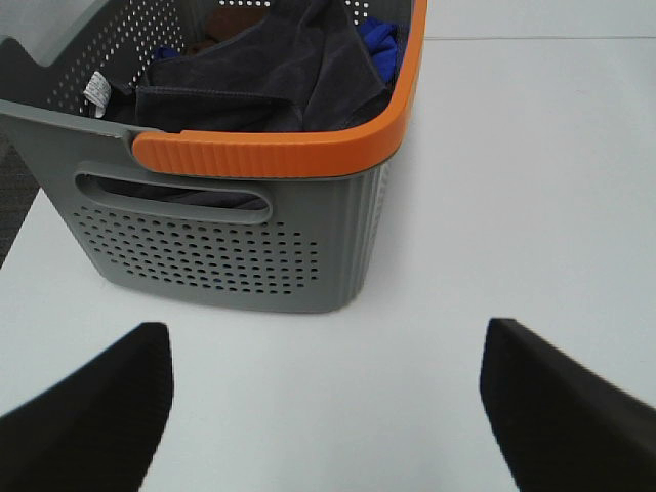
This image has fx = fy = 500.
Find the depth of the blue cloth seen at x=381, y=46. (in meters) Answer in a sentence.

The z-distance from the camera to the blue cloth seen at x=381, y=46 is 0.515 m.

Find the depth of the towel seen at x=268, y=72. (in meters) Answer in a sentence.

The z-distance from the camera to the towel seen at x=268, y=72 is 0.538 m.

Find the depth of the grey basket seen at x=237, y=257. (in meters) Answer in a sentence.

The z-distance from the camera to the grey basket seen at x=237, y=257 is 0.348 m.

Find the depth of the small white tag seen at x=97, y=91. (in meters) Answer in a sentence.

The z-distance from the camera to the small white tag seen at x=97, y=91 is 0.408 m.

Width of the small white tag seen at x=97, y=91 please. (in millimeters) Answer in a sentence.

For the small white tag seen at x=97, y=91, the width is 23 mm.

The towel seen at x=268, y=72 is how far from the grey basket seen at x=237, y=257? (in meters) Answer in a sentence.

The distance separating the grey basket seen at x=237, y=257 and the towel seen at x=268, y=72 is roughly 0.264 m.

